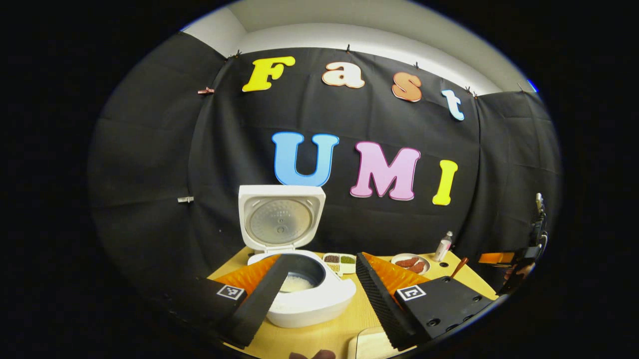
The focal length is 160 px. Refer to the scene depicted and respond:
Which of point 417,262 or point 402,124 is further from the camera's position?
point 402,124

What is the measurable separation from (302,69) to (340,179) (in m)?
0.75

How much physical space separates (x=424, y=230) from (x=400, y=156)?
18.87 inches

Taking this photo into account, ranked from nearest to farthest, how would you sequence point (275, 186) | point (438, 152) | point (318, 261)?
point (275, 186) < point (318, 261) < point (438, 152)

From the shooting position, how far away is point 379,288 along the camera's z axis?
7.7 cm

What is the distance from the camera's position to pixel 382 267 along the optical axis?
0.11 m

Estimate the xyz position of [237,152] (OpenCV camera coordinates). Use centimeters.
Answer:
(-41.8, -17.8, 72.4)

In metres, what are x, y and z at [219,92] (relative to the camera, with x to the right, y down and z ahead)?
(-0.619, -0.637, 0.688)

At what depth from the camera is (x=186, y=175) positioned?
0.66 meters

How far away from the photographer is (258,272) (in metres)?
0.10

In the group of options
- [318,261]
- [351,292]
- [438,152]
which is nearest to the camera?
[351,292]

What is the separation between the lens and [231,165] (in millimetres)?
728

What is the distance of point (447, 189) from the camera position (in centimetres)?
68.3

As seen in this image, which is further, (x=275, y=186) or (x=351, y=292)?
(x=275, y=186)

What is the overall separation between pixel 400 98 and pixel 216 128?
3.395ft

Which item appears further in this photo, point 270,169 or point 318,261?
point 270,169

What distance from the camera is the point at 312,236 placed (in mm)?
493

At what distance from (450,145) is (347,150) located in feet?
2.06

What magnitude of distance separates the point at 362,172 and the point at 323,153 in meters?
0.21

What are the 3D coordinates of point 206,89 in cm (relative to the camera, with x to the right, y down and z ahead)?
(-68.5, -65.1, 61.9)

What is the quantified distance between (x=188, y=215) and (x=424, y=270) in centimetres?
123.6

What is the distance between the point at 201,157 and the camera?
2.319ft

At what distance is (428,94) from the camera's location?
25.33 inches
